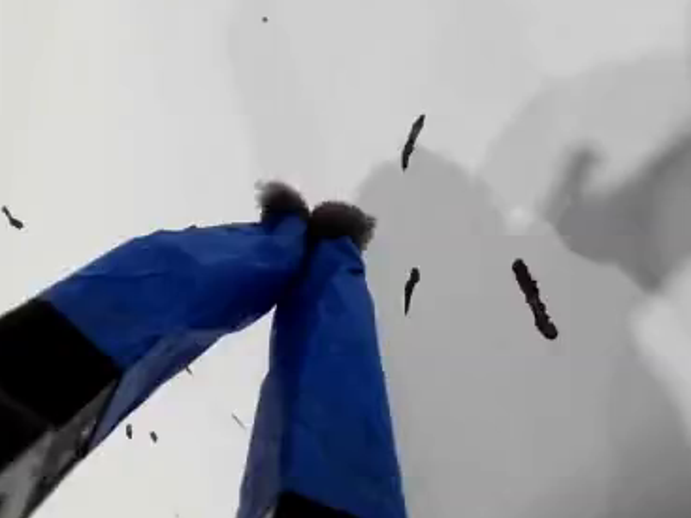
Question: Work out whether pixel x=424, y=302 or pixel x=208, y=2 is the more distant one. Tell me briefly.
Answer: Looks like pixel x=208, y=2.

Question: How distant is pixel x=219, y=98 from pixel x=409, y=100, in m? Tell me briefly.
Answer: Just about 0.049 metres.

Question: Which is farther away in this picture, pixel x=673, y=404 or pixel x=396, y=193? Tell me briefly.
Answer: Farther: pixel x=396, y=193

Question: What is the range offset of pixel x=134, y=89 behind pixel x=409, y=100, in m? Tell me briefly.
Answer: Approximately 0.046 metres.

Question: Can you estimate how far pixel x=424, y=302 is from pixel x=208, y=2, in m? Tell me briefly.
Answer: Best guess: 0.084 metres.

Question: Depth to pixel x=219, y=98, please. Measure in m. Tell me briefly.
Answer: Depth: 0.205 metres.

Question: How far apart are pixel x=396, y=193 and pixel x=134, y=89 in real space, point to point, in m? Tell me briefly.
Answer: Roughly 0.079 metres in a straight line.

